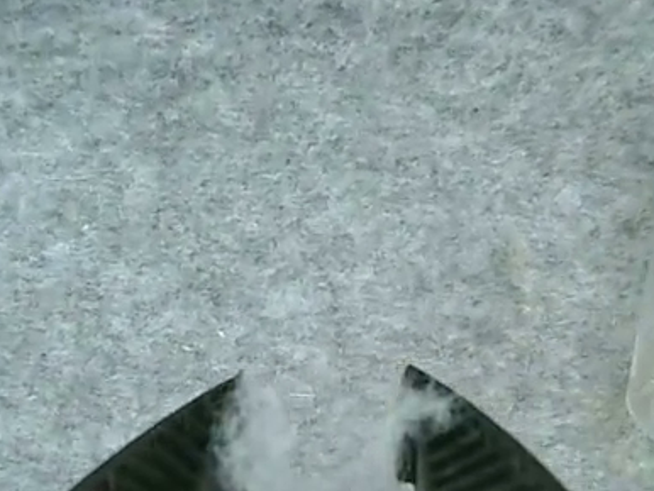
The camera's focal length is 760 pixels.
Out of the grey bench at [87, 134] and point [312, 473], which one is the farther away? Point [312, 473].
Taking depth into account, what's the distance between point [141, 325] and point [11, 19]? 2.9 in.
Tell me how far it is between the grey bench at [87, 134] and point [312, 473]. 4.0 in.
